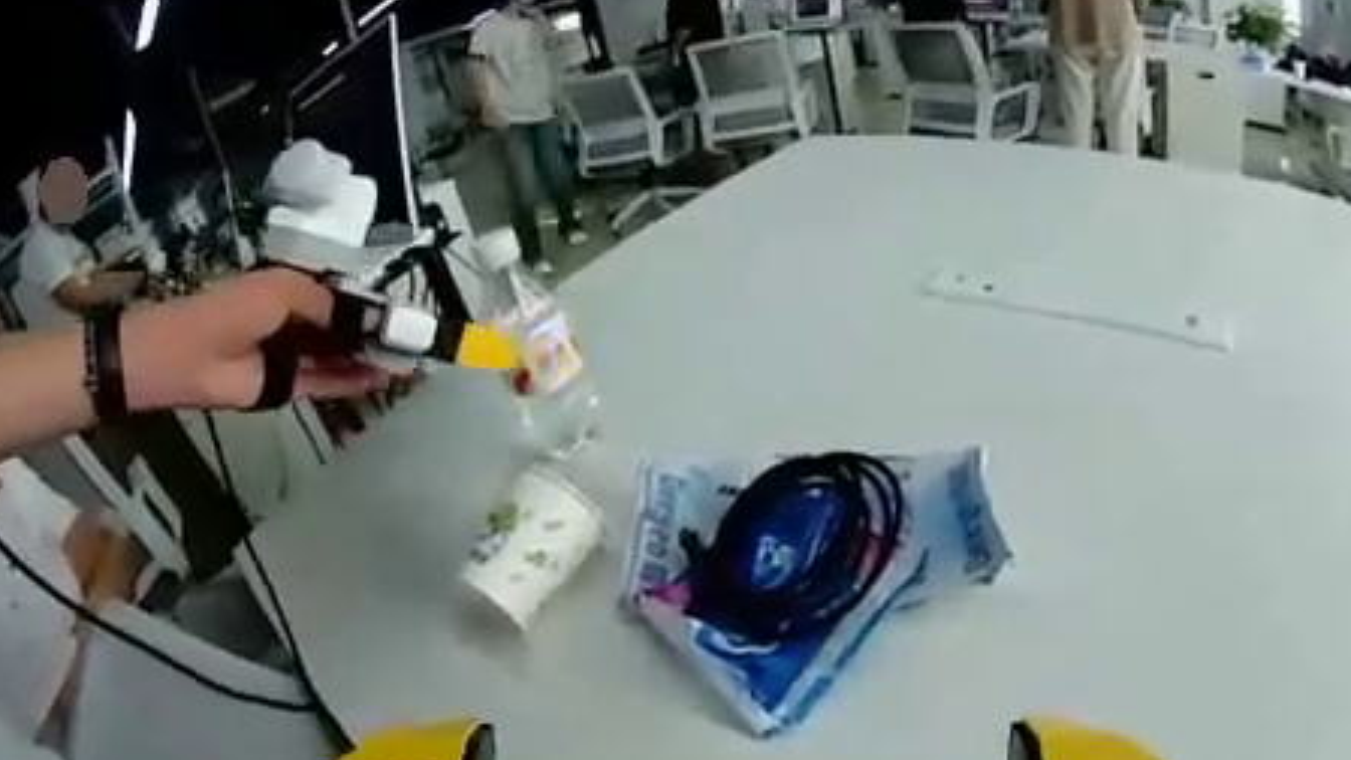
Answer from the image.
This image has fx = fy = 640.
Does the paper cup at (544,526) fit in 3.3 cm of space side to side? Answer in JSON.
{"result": false}

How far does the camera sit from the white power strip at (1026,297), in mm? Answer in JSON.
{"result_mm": 523}

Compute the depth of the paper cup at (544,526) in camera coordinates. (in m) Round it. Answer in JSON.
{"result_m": 0.34}

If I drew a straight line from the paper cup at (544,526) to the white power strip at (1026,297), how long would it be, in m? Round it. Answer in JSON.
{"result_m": 0.45}

